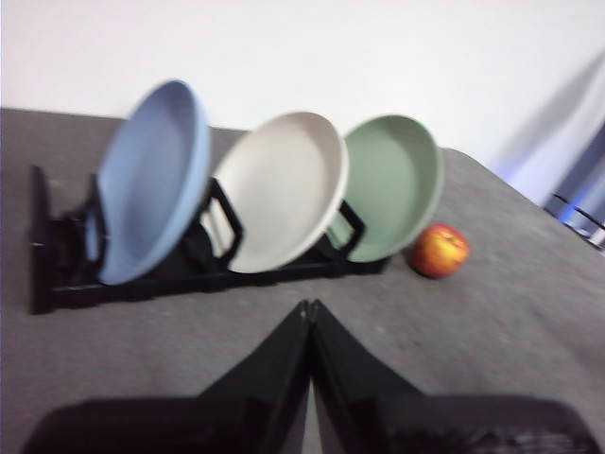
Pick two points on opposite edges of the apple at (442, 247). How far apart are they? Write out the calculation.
Real span: about 7.7 cm
Edge pixels: (422, 273), (456, 230)
Apparent span = sqrt((456 - 422)^2 + (273 - 230)^2) = 55 px
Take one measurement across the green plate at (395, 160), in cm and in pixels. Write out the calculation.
Real span: about 18.0 cm
Edge pixels: (394, 115), (394, 253)
Apparent span = 253 - 115 = 138 px
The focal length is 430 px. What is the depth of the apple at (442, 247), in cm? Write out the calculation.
Distance from the camera = focal length * real span / apparent span = 430 * 7.7 / 55 = 60.2 cm
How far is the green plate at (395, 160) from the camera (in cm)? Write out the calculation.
Distance from the camera = focal length * real span / apparent span = 430 * 18.0 / 138 = 56.1 cm
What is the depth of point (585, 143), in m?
1.37
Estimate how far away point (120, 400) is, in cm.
5.8
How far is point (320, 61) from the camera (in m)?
0.78
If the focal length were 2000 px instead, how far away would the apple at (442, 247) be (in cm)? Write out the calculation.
Distance from the camera = focal length * real span / apparent span = 2000 * 7.7 / 55 = 280.0 cm
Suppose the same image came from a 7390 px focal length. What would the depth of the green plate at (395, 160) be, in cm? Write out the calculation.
Distance from the camera = focal length * real span / apparent span = 7390 * 18.0 / 138 = 963.9 cm
